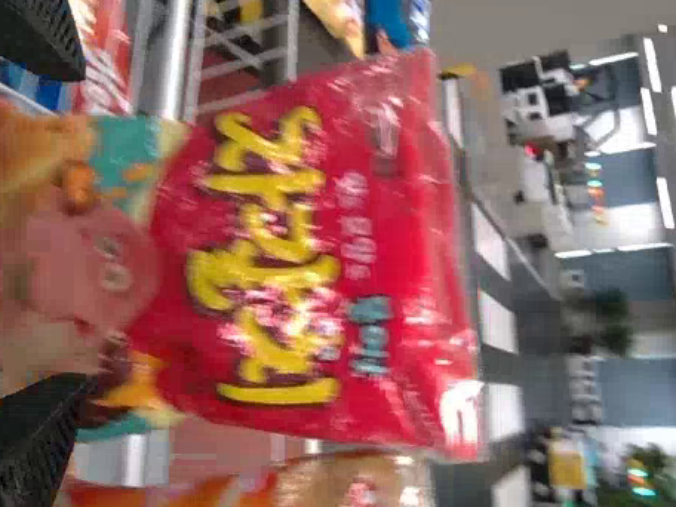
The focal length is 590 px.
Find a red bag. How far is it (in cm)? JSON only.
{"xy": [306, 316], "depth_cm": 21.5}
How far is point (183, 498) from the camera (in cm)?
22.9
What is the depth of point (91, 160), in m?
0.235
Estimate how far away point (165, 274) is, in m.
0.215
